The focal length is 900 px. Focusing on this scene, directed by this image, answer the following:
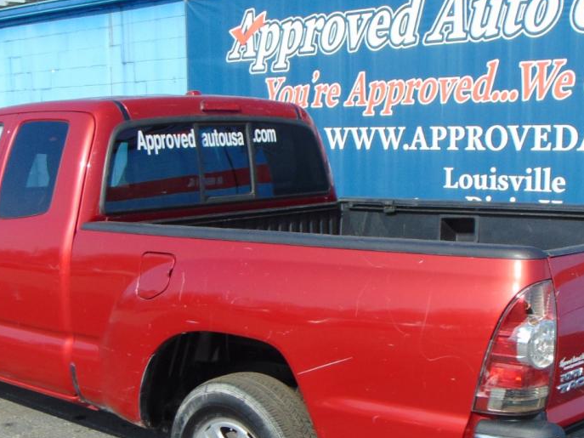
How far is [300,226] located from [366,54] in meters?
4.50

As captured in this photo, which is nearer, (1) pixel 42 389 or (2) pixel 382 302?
(2) pixel 382 302

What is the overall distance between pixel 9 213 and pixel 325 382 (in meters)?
2.22

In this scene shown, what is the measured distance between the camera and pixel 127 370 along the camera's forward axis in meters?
4.01

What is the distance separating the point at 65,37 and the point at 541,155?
289 inches

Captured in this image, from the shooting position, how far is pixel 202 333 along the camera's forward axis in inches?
150

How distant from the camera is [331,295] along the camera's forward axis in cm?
319

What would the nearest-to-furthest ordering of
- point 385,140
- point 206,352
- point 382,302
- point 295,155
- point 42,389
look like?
point 382,302 → point 206,352 → point 42,389 → point 295,155 → point 385,140

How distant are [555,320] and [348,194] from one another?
22.6ft

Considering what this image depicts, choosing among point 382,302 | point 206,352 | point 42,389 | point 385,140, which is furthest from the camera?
point 385,140

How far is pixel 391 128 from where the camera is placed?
924cm

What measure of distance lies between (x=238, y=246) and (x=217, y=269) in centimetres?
14

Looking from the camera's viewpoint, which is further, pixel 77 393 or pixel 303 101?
pixel 303 101

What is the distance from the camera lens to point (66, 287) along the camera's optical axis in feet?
13.9

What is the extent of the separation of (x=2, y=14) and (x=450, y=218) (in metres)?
10.2

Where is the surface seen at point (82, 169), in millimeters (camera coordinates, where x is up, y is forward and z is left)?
(233, 4323, 1006)

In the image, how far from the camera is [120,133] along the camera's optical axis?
174 inches

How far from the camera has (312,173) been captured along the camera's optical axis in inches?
218

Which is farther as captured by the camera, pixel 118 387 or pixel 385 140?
pixel 385 140

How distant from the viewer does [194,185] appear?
15.7 ft

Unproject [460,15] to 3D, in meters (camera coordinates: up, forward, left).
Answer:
(1.88, 8.59, -1.56)

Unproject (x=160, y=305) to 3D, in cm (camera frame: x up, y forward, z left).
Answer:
(-37, 380, 56)

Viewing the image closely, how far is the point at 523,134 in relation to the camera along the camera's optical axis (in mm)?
8273
